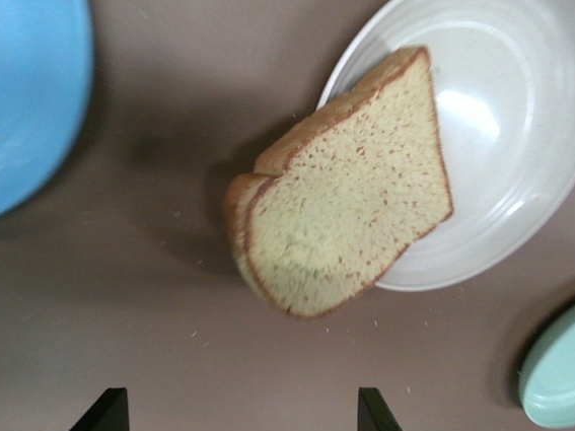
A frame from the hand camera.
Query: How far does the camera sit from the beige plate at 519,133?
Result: Approx. 254 mm.
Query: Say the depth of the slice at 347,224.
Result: Approx. 219 mm.
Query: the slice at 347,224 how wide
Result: Approx. 137 mm.
